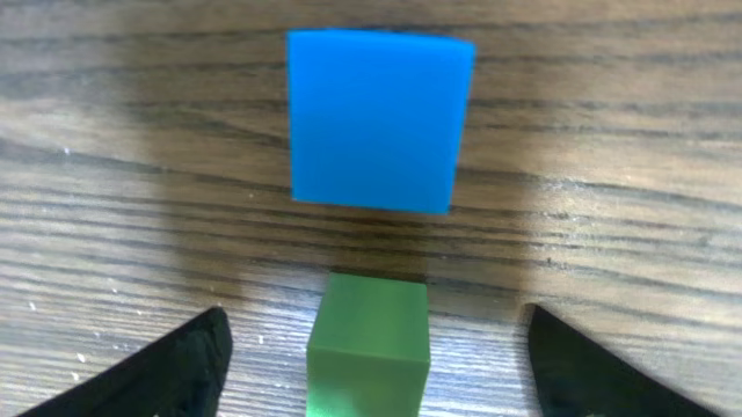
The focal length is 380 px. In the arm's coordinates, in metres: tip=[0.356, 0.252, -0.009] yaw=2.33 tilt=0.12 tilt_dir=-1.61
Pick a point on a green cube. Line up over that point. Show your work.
Green cube: pixel (370, 341)
Where the gripper would land: (370, 329)
Error right in the picture ≈ 0.001 m
Error up in the picture ≈ 0.010 m (measured parallel to the ground, though from here the point appears below the landing spot)
Picture right, in the arm's axes = (cos(yaw), sin(yaw)) = (cos(2.33), sin(2.33)) = (-0.688, 0.725)
Picture up, in the arm's axes = (-sin(yaw), cos(yaw)) = (-0.725, -0.688)
Move = error right × picture right + error up × picture up = 0.001 × (-0.688, 0.725) + 0.010 × (-0.725, -0.688) = (-0.008, -0.006) m
Target = tip + move = (0.356, 0.252) + (-0.008, -0.006) = (0.348, 0.246) m
Distance to move = √((-0.008)² + (-0.006)²) = 0.010 m
Lined up before moving (within 0.02 m)? 0.010 < 0.02, so yes
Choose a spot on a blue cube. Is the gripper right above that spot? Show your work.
Blue cube: pixel (380, 122)
Where the gripper would land: (370, 329)
Error right in the picture ≈ 0.003 m
Error up in the picture ≈ 0.058 m
Picture right, in the arm's axes = (cos(yaw), sin(yaw)) = (cos(2.33), sin(2.33)) = (-0.688, 0.725)
Picture up, in the arm's axes = (-sin(yaw), cos(yaw)) = (-0.725, -0.688)
Move = error right × picture right + error up × picture up = 0.003 × (-0.688, 0.725) + 0.058 × (-0.725, -0.688) = (-0.044, -0.038) m
Target = tip + move = (0.356, 0.252) + (-0.044, -0.038) = (0.312, 0.214) m
Distance to move = √((-0.044)² + (-0.038)²) = 0.058 m
Lined up (within 0.02 m)? 0.058 ≥ 0.02, so no
